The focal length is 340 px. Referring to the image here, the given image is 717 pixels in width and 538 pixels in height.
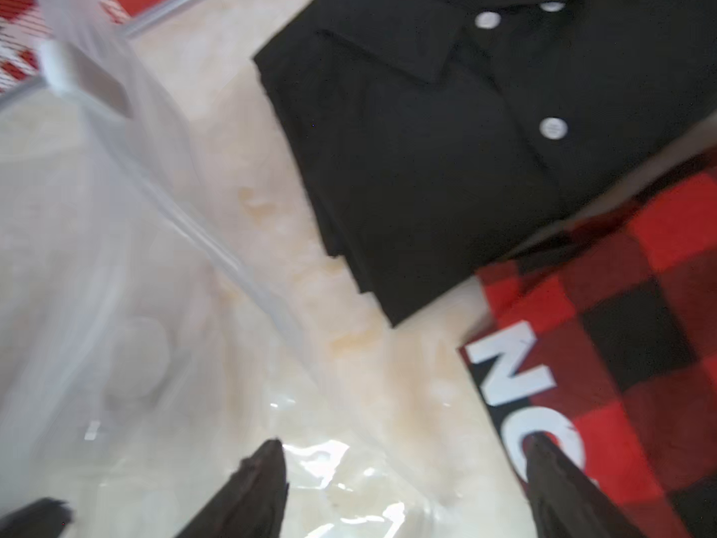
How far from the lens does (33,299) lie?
34.6 centimetres

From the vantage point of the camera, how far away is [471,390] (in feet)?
0.613

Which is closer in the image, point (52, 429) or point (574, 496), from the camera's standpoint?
point (574, 496)

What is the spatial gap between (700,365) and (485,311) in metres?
0.097

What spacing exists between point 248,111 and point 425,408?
10.27 inches

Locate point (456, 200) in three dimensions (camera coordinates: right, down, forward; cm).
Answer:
(5.8, -3.7, 19.0)

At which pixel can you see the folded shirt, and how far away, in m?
(438, 159), 0.196 m

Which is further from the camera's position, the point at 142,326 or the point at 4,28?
the point at 4,28

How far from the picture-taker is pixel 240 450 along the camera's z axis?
235mm

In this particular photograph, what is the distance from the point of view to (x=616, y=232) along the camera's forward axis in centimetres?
14.3

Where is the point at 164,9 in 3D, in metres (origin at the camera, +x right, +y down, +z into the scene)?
(-0.200, -0.254, 0.387)

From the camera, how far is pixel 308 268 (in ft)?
0.804

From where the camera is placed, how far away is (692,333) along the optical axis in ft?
0.405

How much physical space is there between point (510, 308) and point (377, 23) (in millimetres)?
189

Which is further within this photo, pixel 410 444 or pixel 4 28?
pixel 4 28

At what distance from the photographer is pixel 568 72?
6.76 inches

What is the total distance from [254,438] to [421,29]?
0.269m

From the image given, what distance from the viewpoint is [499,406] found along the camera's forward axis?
16.2 cm
